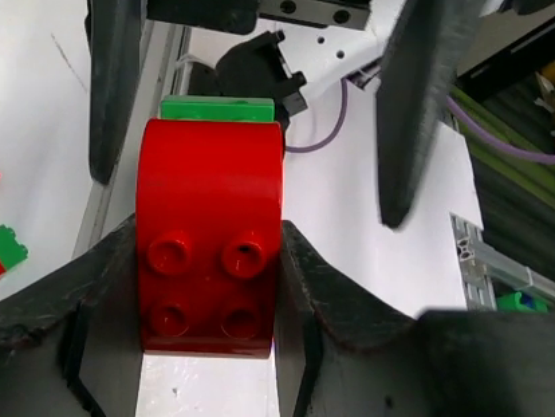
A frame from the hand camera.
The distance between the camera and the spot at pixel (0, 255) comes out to 37 cm.
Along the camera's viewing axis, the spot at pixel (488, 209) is 305 cm out.
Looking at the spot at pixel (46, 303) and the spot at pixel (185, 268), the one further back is the spot at pixel (185, 268).
